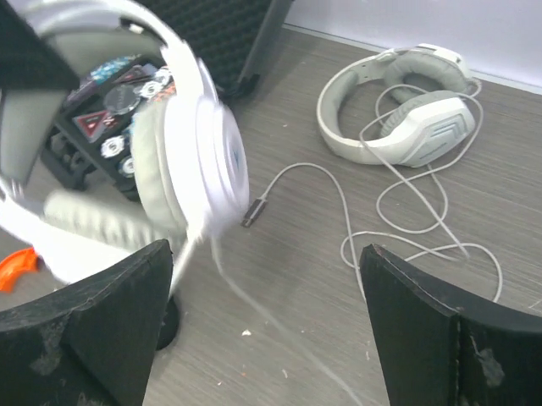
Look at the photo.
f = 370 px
[INFO] sideways alignment to the white padded headset seen at column 430, row 124: 196 mm right.
[INFO] depth of the white padded headset seen at column 430, row 124: 444 mm.
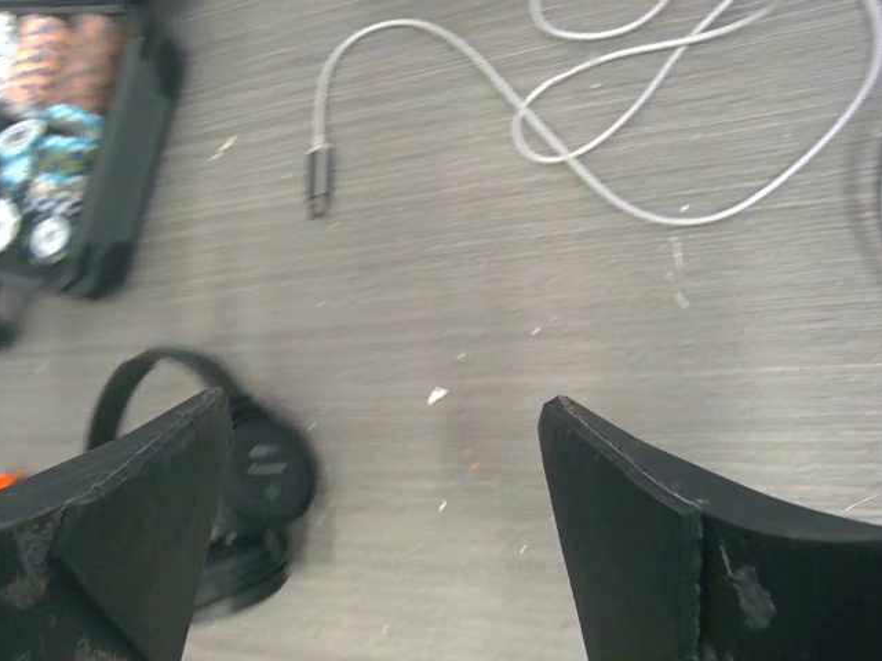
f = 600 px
[INFO] sideways alignment to the black headphones: 66 mm left.
[INFO] depth of the black headphones: 333 mm.
